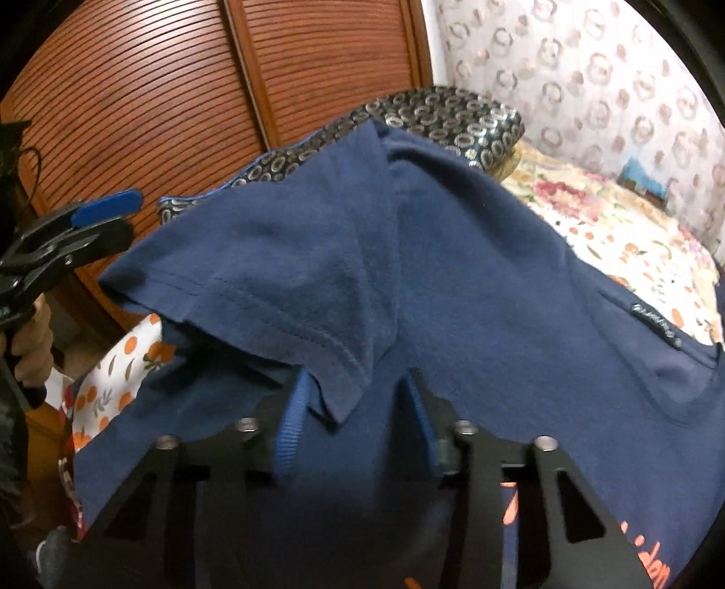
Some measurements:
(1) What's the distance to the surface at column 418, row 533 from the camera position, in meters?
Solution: 0.077 meters.
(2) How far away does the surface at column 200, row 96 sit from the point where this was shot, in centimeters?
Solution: 48.2 centimeters.
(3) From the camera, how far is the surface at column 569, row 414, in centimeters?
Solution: 9.8 centimeters.
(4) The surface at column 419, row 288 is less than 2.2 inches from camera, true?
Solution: No.
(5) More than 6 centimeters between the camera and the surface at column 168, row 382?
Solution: Yes.
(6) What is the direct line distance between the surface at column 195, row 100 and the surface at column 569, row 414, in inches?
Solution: 33.3 inches.
